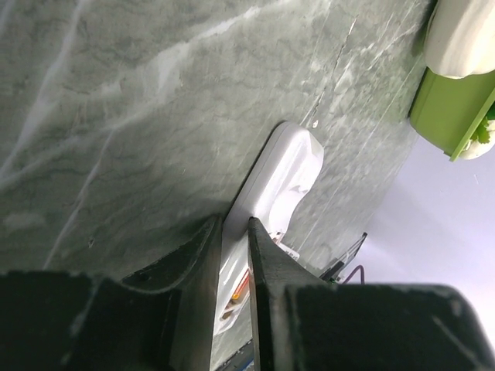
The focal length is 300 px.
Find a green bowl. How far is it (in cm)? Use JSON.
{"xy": [449, 108], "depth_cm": 35.6}
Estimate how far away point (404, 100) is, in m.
0.359
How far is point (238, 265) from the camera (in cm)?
16.1
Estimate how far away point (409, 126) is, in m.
0.488
